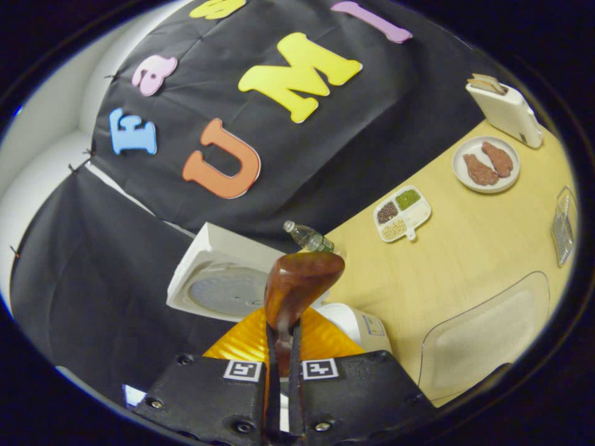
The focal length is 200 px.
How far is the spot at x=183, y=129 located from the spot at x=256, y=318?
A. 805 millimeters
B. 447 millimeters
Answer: A. 805 millimeters
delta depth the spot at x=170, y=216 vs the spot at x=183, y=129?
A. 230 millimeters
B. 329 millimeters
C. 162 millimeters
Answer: C. 162 millimeters
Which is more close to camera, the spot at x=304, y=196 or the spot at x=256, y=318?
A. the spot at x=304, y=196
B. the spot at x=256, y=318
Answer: B. the spot at x=256, y=318
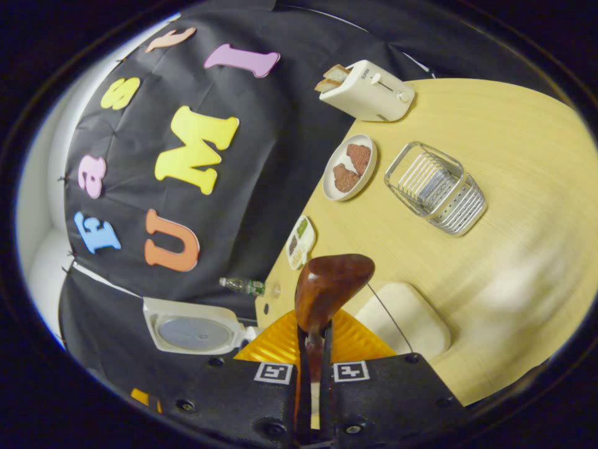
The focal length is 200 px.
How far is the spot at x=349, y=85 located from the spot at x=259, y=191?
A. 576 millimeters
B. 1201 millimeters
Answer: A. 576 millimeters
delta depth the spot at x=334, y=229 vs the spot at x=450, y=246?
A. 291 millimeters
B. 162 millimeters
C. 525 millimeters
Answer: A. 291 millimeters
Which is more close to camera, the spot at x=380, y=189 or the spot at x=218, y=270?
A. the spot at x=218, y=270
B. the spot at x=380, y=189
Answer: B. the spot at x=380, y=189
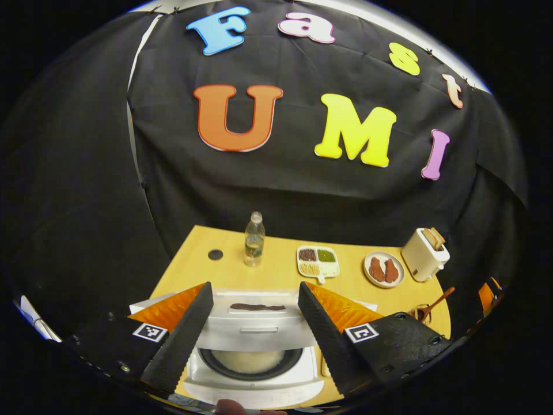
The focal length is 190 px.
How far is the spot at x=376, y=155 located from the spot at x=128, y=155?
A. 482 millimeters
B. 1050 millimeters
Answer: B. 1050 millimeters
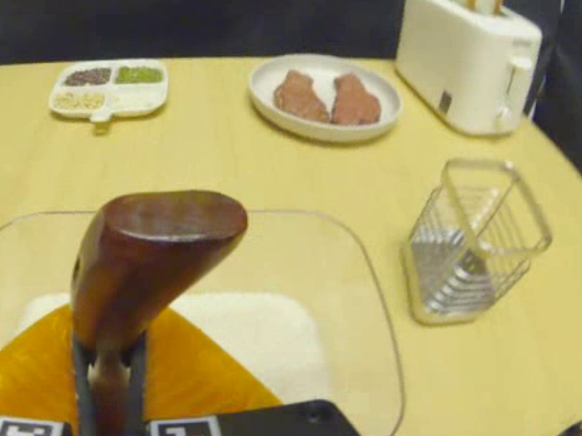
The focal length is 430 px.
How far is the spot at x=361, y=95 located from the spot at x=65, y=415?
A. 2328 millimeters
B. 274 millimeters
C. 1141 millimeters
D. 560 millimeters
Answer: D. 560 millimeters
